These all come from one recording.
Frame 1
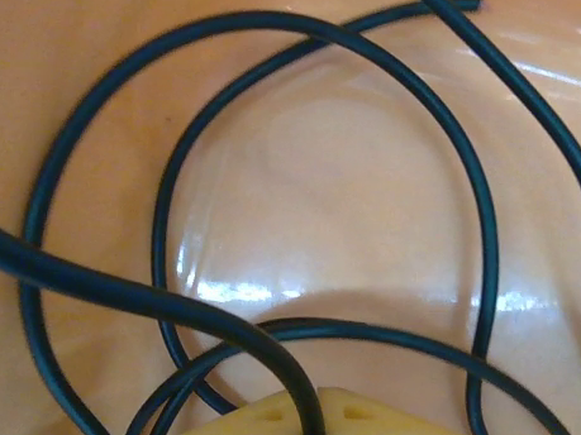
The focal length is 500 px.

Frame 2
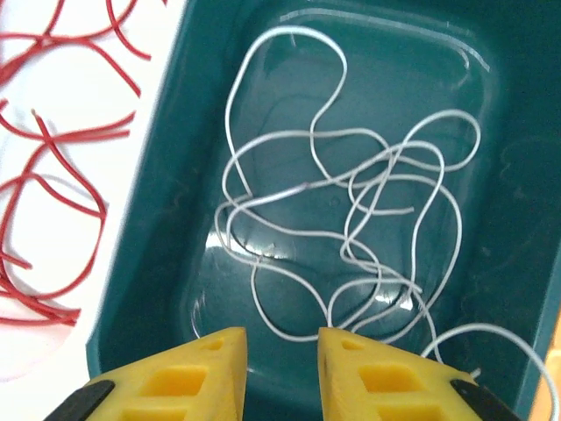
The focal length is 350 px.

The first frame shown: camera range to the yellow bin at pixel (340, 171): 0.108 metres
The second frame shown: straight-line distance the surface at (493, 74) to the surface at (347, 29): 0.081 metres
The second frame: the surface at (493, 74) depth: 0.178 metres
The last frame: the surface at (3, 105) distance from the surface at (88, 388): 0.206 metres
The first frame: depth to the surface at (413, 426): 0.074 metres
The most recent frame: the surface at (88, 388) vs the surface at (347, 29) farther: The surface at (347, 29)
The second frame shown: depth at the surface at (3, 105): 0.196 metres
